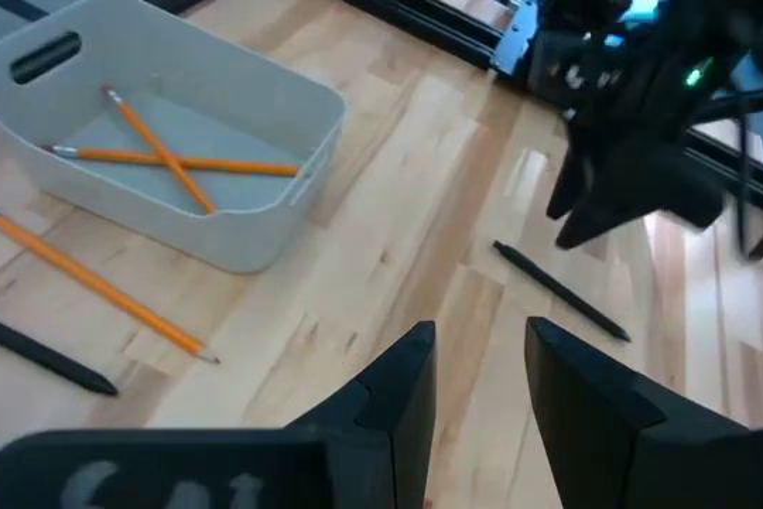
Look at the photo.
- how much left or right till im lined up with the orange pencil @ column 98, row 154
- Taken left-right from the claw, the orange pencil @ column 98, row 154 is located 10.2 inches left.
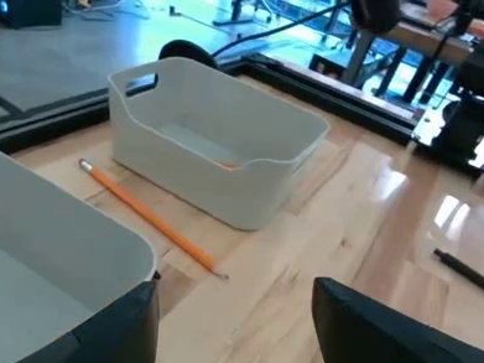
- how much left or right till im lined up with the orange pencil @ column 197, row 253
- Taken left-right from the claw, the orange pencil @ column 197, row 253 is located 0.4 inches left.
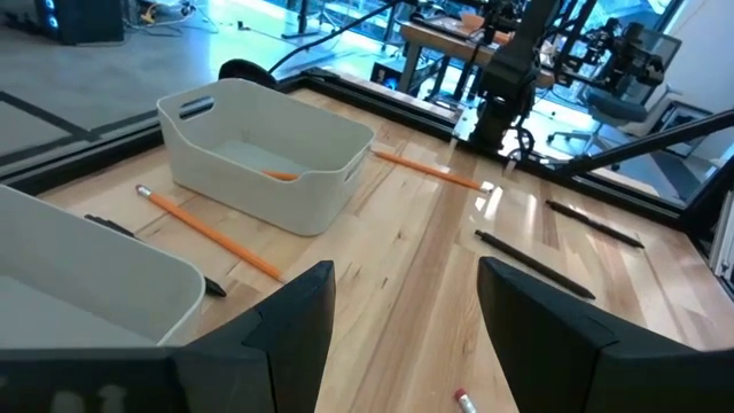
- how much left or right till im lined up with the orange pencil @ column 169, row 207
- Taken left-right from the claw, the orange pencil @ column 169, row 207 is located 7.9 inches left.
